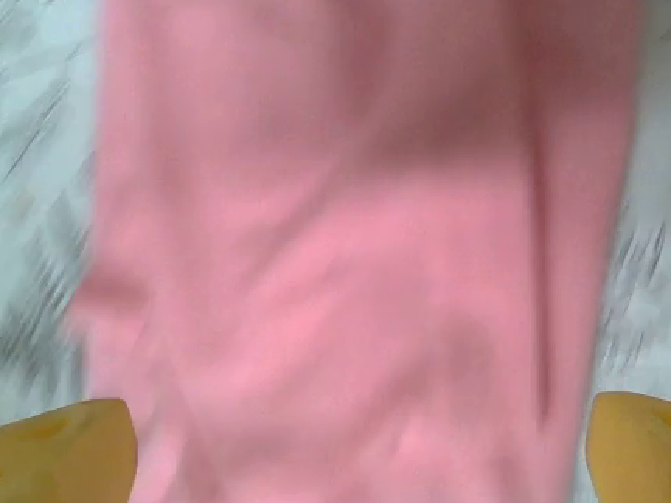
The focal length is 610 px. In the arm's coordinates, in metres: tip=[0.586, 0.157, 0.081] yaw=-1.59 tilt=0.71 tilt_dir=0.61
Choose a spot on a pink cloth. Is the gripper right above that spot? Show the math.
Pink cloth: pixel (372, 22)
Going straight down, the gripper lands at: (467, 366)
Gap right in the image ≈ -0.021 m
Gap up in the image ≈ 0.087 m
Image right, in the arm's axes = (cos(yaw), sin(yaw)) = (cos(-1.59), sin(-1.59)) = (-0.019, -1.000)
Image up, in the arm's axes = (-sin(yaw), cos(yaw)) = (1.000, -0.019)
Move = gap right × image right + gap up × image up = -0.021 × (-0.019, -1.000) + 0.087 × (1.000, -0.019) = (0.087, 0.019) m
New position = tip + move = (0.586, 0.157) + (0.087, 0.019) = (0.673, 0.176) m
Distance to move = √(0.087² + 0.019²) = 0.089 m
Lined up (within 0.02 m)? 0.089 ≥ 0.02, so no
